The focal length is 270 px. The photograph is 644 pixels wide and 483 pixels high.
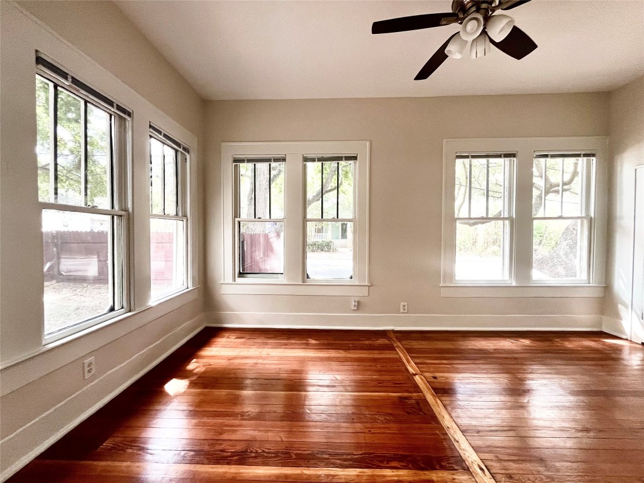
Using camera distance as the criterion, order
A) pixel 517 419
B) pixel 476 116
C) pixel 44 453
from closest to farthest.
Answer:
pixel 44 453 < pixel 517 419 < pixel 476 116

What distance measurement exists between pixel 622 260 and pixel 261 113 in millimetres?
4665

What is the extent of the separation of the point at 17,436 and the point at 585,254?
5312 mm

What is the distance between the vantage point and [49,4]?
1.49 metres

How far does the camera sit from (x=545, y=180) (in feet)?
11.1

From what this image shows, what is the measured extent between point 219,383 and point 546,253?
399 cm

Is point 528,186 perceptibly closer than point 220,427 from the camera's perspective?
No

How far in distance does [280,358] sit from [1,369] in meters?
1.80

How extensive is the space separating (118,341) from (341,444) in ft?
5.76

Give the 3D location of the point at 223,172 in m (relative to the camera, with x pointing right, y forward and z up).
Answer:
(-1.25, 3.43, 0.88)

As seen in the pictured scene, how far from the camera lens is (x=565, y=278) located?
3406mm

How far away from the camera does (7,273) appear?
129 cm

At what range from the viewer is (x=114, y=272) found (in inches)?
82.4

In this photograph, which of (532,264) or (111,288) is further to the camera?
(532,264)

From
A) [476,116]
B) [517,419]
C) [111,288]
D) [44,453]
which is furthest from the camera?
[476,116]

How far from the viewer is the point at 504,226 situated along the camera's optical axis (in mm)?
3408

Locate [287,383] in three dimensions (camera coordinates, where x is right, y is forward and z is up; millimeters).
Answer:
(-271, 2123, -1125)

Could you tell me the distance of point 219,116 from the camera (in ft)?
11.2

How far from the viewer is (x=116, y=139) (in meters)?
2.06

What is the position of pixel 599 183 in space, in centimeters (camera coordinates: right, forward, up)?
(339, 329, 71)

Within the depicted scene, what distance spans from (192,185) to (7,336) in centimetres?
219

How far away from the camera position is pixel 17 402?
1339 mm

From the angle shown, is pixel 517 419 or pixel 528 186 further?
pixel 528 186
